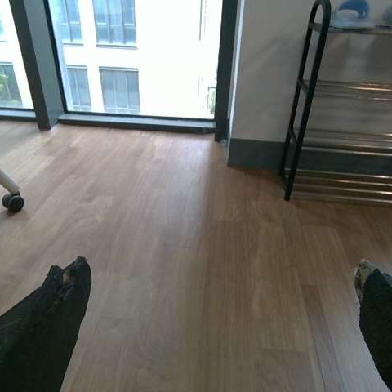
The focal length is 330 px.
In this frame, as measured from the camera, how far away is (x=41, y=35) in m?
1.494

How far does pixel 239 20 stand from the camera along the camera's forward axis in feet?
3.804

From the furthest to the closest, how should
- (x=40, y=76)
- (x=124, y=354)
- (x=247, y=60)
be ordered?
(x=40, y=76) > (x=247, y=60) > (x=124, y=354)

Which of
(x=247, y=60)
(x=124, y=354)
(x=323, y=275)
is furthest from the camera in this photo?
(x=247, y=60)

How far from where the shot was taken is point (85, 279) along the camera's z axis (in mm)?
92

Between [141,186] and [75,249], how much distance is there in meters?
0.363

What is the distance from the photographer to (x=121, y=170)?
4.065 ft

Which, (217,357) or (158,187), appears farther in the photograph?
(158,187)

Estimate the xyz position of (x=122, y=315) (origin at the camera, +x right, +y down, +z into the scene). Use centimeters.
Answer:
(-15.5, 25.1, 67.5)

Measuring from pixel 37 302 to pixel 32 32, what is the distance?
170.0 cm

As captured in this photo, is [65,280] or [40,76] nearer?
[65,280]

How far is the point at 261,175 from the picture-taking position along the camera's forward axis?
1232 mm

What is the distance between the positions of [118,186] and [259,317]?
66.7 cm

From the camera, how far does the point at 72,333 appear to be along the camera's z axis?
84mm

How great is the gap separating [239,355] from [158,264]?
0.963ft

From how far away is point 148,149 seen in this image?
1416 millimetres

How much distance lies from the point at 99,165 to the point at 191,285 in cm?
72.2

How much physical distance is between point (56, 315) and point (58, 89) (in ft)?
5.959

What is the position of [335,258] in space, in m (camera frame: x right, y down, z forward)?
(0.361, 0.162, 0.845)

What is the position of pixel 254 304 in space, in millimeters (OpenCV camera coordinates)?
(129, 239, 710)

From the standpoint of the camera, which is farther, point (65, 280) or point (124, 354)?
point (124, 354)

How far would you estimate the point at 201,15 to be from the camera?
1.533m

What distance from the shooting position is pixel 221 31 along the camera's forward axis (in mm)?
1354
